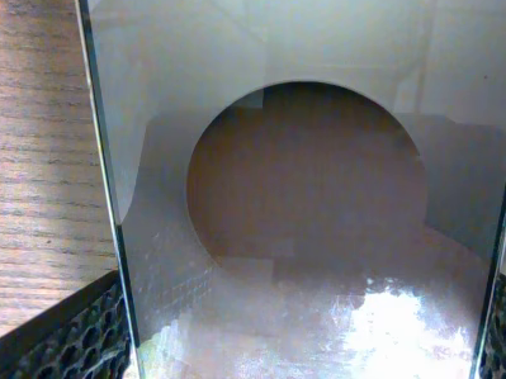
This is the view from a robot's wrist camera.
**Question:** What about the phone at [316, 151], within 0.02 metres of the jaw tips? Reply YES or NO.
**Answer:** NO

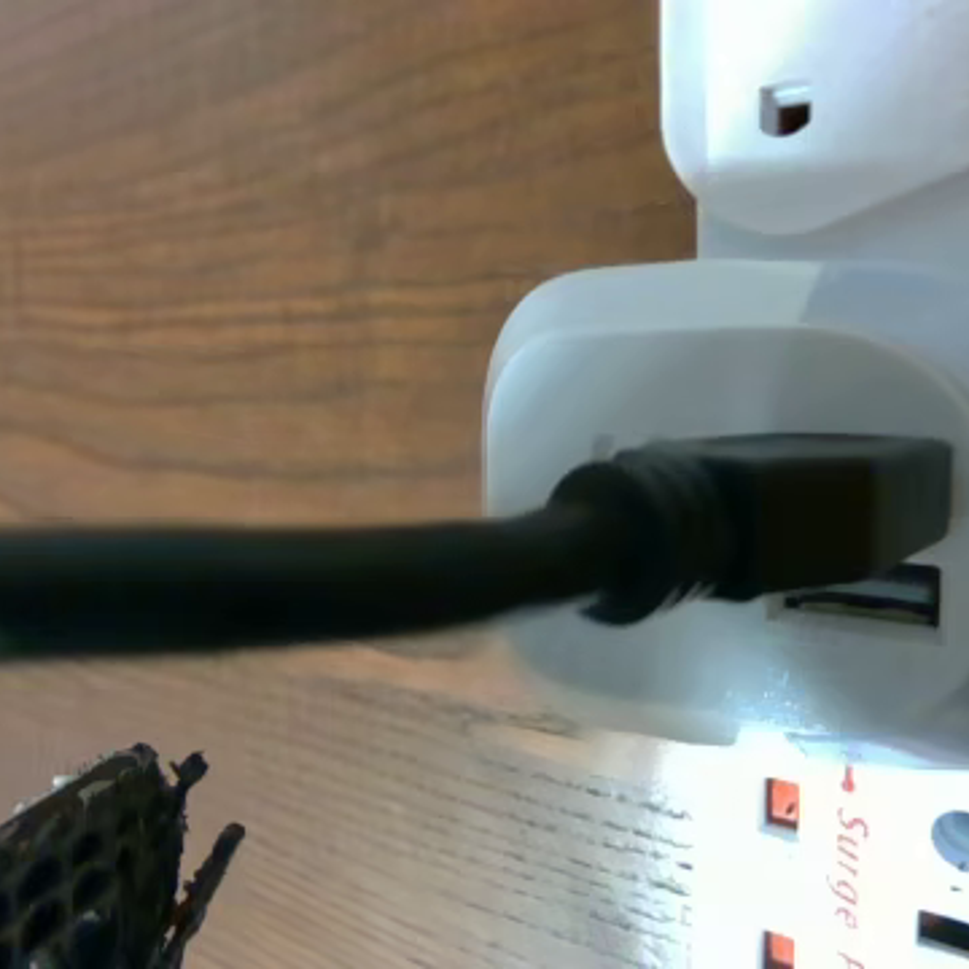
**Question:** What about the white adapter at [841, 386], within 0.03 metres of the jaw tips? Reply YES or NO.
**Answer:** NO

